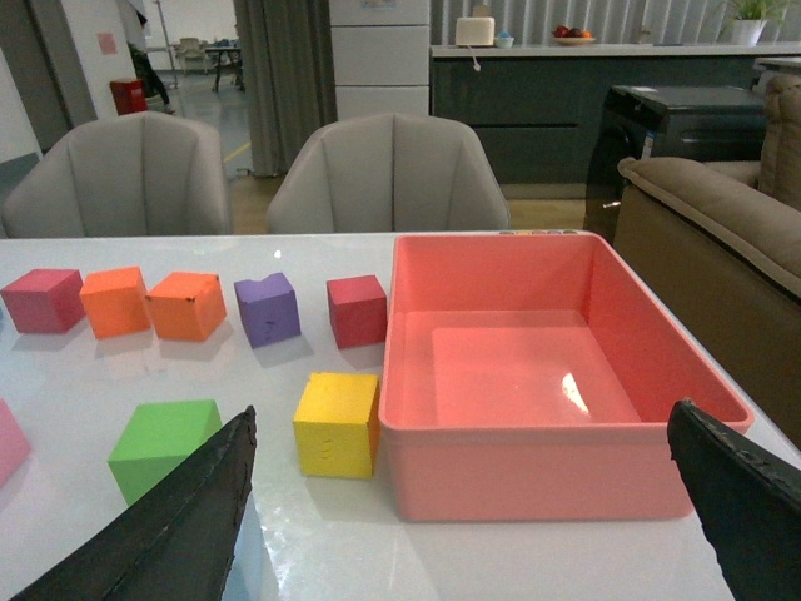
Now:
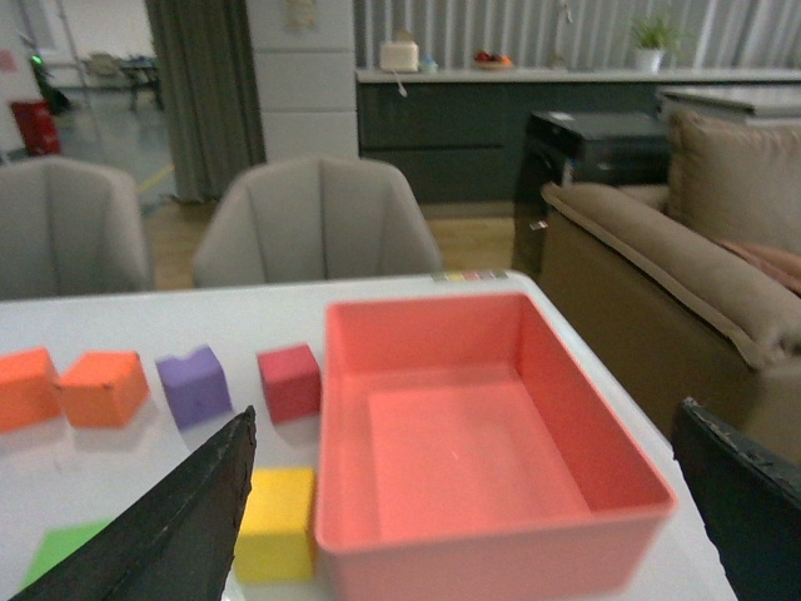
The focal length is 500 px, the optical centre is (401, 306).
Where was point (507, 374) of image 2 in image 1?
[573, 320]
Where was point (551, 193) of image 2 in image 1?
[627, 166]
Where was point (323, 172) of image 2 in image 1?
[396, 127]
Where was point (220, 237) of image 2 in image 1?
[295, 187]
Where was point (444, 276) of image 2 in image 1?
[512, 231]
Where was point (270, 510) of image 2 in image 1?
[335, 406]
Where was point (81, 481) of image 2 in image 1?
[166, 381]
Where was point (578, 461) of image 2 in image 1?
[645, 394]
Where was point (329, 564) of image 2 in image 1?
[389, 446]
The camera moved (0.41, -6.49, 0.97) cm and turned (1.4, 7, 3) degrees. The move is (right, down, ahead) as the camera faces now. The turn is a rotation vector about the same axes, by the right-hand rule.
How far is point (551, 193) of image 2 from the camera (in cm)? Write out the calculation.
Same point in image 1: (627, 166)
Lens distortion: small
Without the rotation = (627, 166) rotated by (-1.4, -7, -3) degrees = (549, 176)
Shift in y = 176 − 193 = -17 px
Pixels from centre = 176 − 306 = -130 px
Depth = (focal length × move down − pixels from centre × move ahead) ÷ shift = (500 × (-6.49) − (-130) × 0.97) ÷ (-17) = (-3245 − (-126.1)) ÷ (-17) = -3118.9 ÷ (-17) = 183.5 cm
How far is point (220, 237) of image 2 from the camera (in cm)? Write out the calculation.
Same point in image 1: (295, 187)
Lens distortion: small
Without the rotation = (295, 187) rotated by (-1.4, -7, -3) degrees = (224, 203)
Shift in y = 203 − 237 = -34 px
Pixels from centre = 203 − 306 = -103 px
Depth = (focal length × move down − pixels from centre × move ahead) ÷ shift = (500 × (-6.49) − (-103) × 0.97) ÷ (-34) = (-3245 − (-99.91)) ÷ (-34) = -3145.09 ÷ (-34) = 92.5 cm
